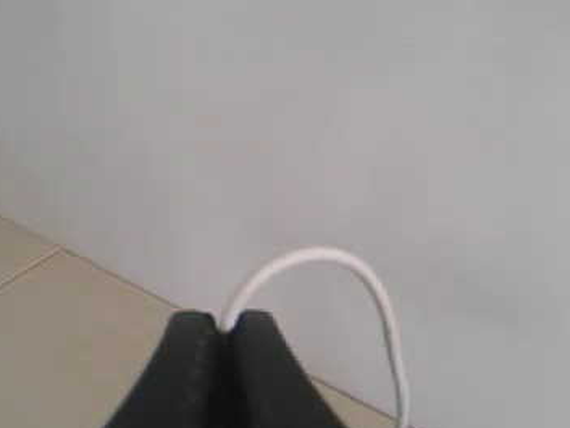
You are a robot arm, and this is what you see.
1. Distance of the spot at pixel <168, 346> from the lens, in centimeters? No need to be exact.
around 10 centimeters
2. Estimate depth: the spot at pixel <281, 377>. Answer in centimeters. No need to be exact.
around 10 centimeters
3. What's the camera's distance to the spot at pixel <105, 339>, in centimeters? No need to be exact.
around 86 centimeters
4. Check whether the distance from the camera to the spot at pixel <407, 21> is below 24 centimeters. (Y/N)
N
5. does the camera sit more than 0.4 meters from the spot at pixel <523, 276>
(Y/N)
Y
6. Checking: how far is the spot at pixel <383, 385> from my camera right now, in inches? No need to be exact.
around 29 inches
